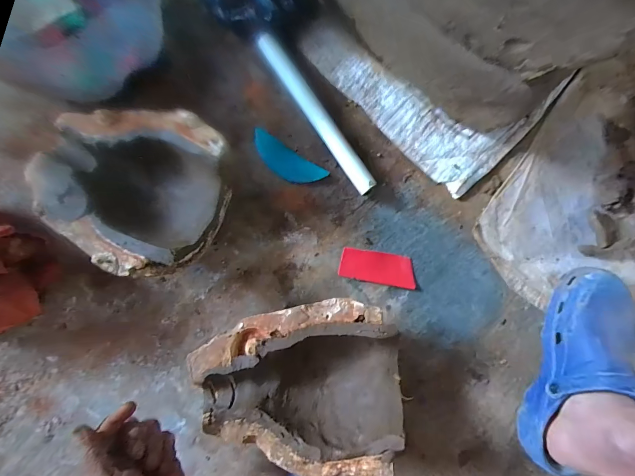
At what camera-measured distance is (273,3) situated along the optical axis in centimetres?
42.2

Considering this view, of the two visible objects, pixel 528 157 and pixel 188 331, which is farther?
pixel 528 157

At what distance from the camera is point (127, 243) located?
350mm

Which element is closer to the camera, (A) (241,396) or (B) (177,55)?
(A) (241,396)

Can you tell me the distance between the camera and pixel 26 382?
41.0 centimetres

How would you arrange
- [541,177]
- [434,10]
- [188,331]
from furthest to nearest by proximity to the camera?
1. [541,177]
2. [188,331]
3. [434,10]

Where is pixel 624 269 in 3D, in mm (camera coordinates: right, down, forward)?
(446, 45, 464)

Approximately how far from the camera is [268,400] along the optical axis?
383 mm

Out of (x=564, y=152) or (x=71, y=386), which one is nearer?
(x=71, y=386)

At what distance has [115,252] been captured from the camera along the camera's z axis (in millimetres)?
349

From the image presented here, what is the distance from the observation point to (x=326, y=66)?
0.476m

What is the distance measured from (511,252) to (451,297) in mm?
112

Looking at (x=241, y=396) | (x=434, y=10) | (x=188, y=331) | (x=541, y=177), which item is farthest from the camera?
(x=541, y=177)

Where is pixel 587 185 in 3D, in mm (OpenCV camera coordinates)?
(413, -81, 489)

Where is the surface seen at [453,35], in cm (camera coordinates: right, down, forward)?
(14.6, -21.8, 34.4)

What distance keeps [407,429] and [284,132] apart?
1.480 ft

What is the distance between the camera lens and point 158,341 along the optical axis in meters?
0.445

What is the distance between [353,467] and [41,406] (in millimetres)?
408

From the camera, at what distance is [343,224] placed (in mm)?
462

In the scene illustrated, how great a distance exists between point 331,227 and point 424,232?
13.7cm

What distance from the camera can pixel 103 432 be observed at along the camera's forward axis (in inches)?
12.30

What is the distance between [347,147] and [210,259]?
0.246m

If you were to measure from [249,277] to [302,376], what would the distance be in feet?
0.487
